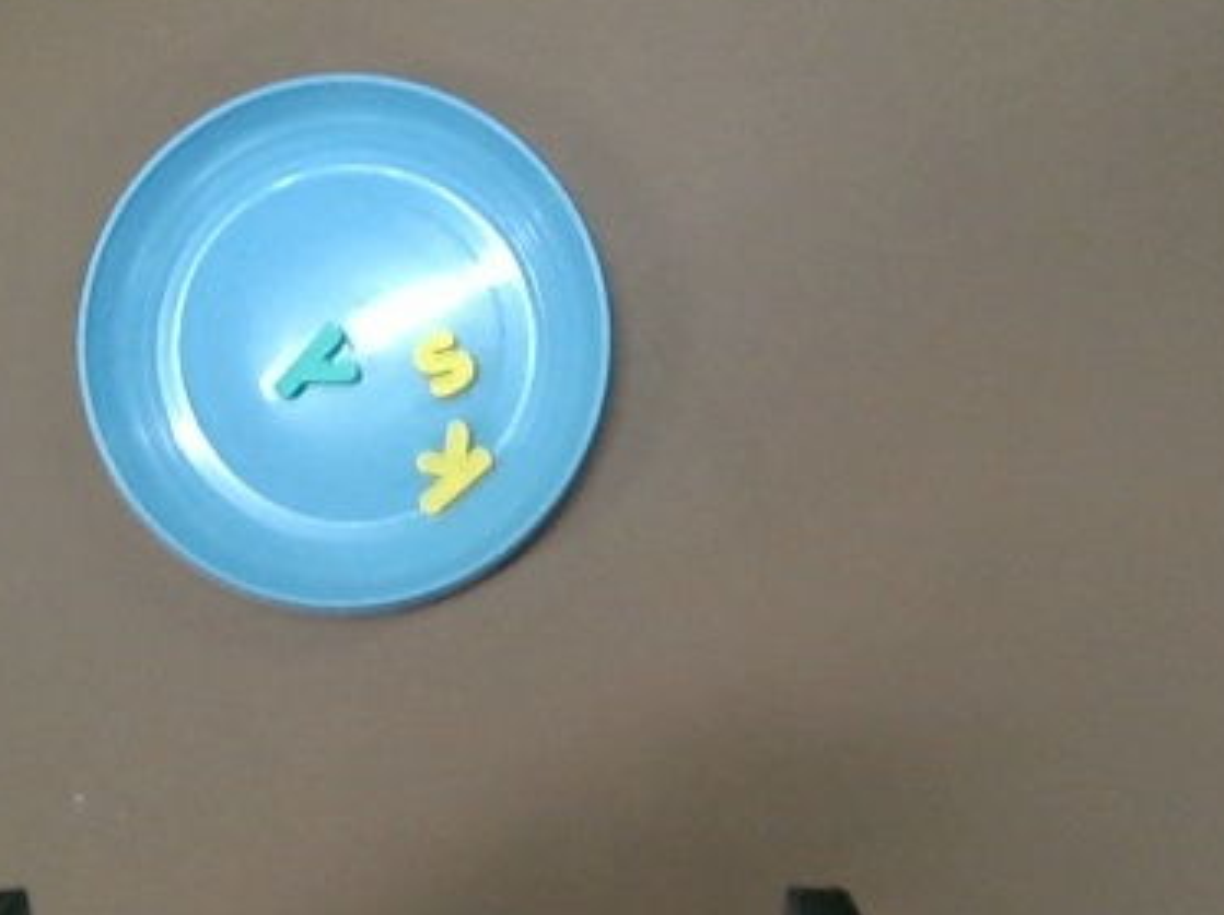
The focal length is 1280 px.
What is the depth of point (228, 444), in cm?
48.8
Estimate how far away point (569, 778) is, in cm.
48.5
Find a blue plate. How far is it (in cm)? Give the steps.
Position in the image: (346, 342)
Opposite edges: (344, 77), (344, 608)
Span in pixels = 608 - 77 = 531 px
Real span: about 19.8 cm
Distance from the camera = focal length * real span / span in pixels = 1280 * 19.8 / 531 = 47.7 cm
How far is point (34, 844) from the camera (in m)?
0.495
